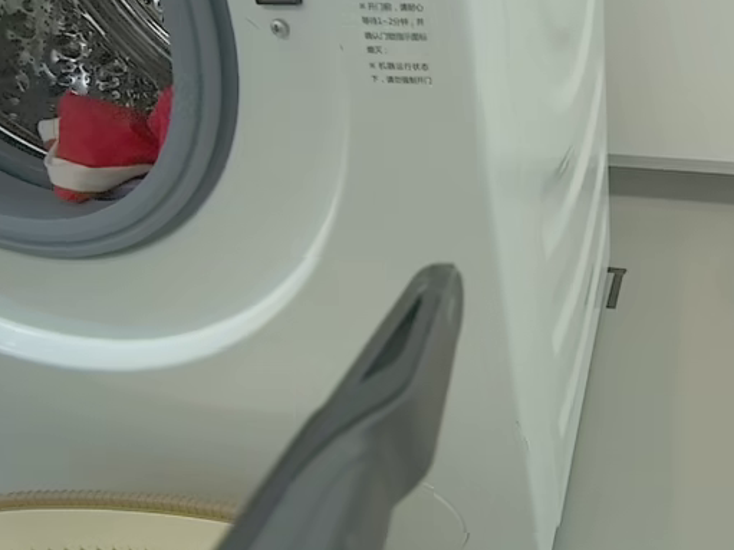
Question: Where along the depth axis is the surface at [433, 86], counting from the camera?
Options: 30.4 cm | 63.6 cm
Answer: 30.4 cm

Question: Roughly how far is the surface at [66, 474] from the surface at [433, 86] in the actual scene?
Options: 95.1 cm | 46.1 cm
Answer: 46.1 cm

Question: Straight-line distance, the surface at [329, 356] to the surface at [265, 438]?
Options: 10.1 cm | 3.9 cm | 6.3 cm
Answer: 10.1 cm

